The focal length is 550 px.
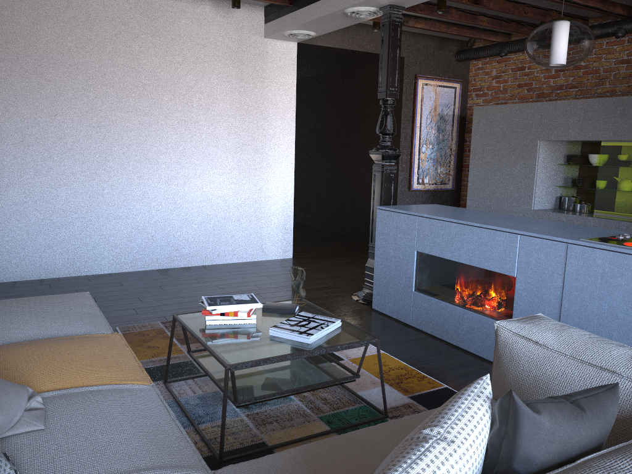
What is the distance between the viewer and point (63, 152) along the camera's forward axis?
503 cm

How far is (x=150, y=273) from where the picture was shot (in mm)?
5459

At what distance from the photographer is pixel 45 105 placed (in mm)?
4894

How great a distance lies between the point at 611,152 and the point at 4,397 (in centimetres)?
548

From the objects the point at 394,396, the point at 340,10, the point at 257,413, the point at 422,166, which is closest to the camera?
the point at 257,413

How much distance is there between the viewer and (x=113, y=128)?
17.1 ft

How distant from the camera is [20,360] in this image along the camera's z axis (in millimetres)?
2145

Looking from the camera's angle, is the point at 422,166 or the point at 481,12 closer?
the point at 481,12

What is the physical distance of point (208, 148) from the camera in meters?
5.70

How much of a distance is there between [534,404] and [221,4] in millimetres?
5343

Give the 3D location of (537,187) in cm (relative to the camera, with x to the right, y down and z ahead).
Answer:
(233, -55, 574)

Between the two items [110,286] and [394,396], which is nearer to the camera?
[394,396]

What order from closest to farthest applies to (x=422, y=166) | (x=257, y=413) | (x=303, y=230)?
1. (x=257, y=413)
2. (x=422, y=166)
3. (x=303, y=230)

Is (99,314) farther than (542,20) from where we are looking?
No

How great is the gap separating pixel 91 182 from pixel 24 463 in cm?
413

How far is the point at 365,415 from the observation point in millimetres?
2633

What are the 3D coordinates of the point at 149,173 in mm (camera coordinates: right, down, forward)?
(-1659, -670, 5440)

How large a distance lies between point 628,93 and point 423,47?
2450 millimetres

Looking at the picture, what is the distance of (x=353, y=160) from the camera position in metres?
7.86

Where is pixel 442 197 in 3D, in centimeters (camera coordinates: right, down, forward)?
(173, -59, 744)

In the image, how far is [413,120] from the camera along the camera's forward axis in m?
6.95

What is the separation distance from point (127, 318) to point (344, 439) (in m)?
2.73

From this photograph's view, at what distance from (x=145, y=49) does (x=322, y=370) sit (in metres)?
3.92
